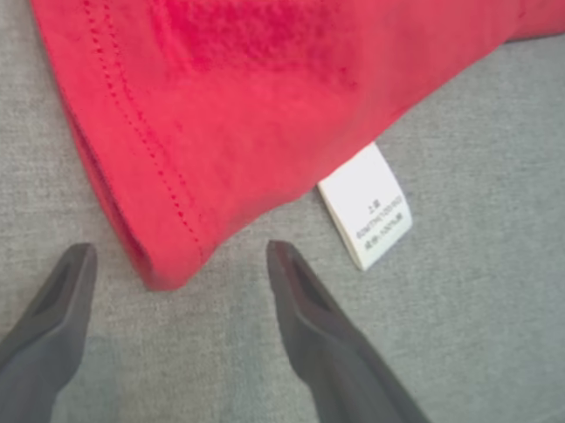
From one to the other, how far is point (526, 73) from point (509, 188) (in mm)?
58

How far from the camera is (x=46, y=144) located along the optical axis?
9.7cm

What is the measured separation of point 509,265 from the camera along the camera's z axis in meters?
0.184

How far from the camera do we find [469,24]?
0.161 metres

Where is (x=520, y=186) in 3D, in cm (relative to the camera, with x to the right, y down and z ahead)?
(9.3, -1.0, 19.5)

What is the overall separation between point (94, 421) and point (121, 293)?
30 millimetres

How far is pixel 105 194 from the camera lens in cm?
10.1

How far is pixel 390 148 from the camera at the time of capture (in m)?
0.160

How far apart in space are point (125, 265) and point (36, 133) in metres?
0.039

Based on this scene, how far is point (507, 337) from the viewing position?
17.7 centimetres

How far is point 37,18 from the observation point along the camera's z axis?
9.8cm

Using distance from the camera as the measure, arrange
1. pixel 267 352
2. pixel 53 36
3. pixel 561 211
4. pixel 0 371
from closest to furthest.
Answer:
pixel 0 371 < pixel 53 36 < pixel 267 352 < pixel 561 211

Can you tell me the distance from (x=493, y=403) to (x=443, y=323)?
0.035 meters

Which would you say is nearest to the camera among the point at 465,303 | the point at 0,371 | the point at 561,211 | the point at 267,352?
the point at 0,371

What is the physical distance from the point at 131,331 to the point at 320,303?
0.050 m

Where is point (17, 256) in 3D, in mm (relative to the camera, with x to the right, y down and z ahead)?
(-60, 11, 90)

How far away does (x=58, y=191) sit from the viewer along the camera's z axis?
0.318 ft

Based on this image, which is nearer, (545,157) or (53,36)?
(53,36)

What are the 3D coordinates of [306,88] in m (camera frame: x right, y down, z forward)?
(0.006, -0.035, 0.127)

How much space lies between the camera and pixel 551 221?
0.202m

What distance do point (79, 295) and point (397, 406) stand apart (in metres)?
0.058

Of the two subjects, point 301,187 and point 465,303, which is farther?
point 465,303
